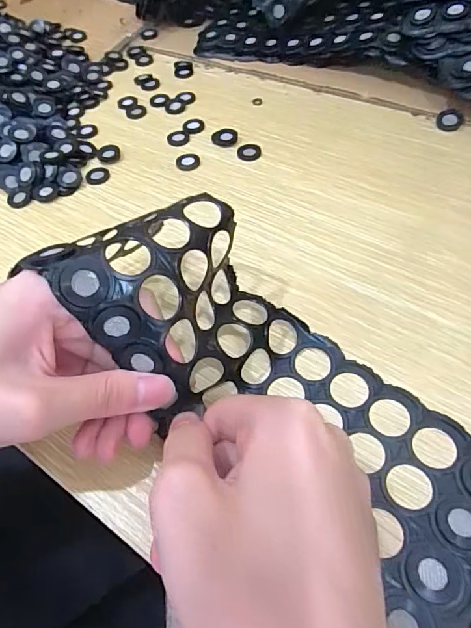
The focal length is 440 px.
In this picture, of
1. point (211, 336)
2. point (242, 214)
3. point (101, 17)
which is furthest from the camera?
point (101, 17)

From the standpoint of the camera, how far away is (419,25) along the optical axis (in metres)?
0.350

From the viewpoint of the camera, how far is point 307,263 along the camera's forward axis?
0.278 metres

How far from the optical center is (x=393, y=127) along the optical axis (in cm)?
35.4

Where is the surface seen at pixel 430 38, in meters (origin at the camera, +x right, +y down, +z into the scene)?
(0.151, -0.215, 0.347)

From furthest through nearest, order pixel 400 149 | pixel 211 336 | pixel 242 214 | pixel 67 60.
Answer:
pixel 67 60 > pixel 400 149 > pixel 242 214 > pixel 211 336

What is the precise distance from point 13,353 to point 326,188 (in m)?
0.235

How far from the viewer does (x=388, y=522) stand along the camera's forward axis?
0.192 metres

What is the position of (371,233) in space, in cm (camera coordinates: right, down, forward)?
(8.7, -5.2, 28.8)

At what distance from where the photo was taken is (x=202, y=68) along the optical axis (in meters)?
0.433

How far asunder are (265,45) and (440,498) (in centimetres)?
40.8

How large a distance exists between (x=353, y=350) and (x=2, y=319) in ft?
0.555

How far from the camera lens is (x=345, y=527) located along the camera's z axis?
0.437 feet

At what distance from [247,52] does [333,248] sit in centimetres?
25.9

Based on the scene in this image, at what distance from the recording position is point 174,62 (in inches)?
17.36

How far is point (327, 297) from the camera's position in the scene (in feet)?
0.856

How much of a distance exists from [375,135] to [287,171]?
0.078 meters

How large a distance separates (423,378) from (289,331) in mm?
71

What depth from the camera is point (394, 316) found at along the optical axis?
0.824 ft

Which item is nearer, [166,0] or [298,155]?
[298,155]

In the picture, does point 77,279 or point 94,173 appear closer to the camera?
point 77,279

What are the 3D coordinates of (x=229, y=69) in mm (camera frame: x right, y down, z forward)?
(-7, -238, 426)

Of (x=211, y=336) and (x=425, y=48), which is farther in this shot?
(x=425, y=48)
